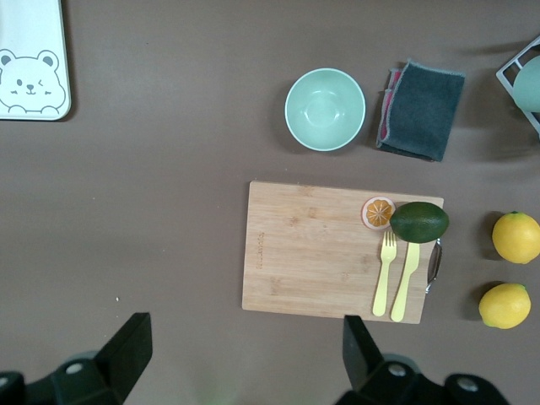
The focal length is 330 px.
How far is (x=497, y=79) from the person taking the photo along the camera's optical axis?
0.517 meters

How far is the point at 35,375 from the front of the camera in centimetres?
65.4

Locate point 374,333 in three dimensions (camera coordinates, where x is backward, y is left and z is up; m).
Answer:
(-0.612, -0.192, -0.245)

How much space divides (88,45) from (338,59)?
0.408 meters

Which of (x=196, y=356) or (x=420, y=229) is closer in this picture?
(x=420, y=229)

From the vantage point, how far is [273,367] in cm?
63.4

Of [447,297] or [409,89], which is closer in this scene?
[409,89]

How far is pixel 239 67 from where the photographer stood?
0.526 metres

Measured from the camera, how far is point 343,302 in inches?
23.12

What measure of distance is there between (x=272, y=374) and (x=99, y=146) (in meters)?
0.533

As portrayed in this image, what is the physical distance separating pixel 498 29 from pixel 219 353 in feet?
2.407

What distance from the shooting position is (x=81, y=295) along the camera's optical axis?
0.616m

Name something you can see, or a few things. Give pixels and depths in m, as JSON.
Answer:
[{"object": "cutting board", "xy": [338, 249], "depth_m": 0.567}]

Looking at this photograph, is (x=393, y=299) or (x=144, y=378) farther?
(x=144, y=378)

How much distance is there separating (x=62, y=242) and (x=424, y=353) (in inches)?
28.00

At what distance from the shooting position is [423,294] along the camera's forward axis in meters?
0.581

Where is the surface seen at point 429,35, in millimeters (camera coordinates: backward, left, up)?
(-508, -246, 265)

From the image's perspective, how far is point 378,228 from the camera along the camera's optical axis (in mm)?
553
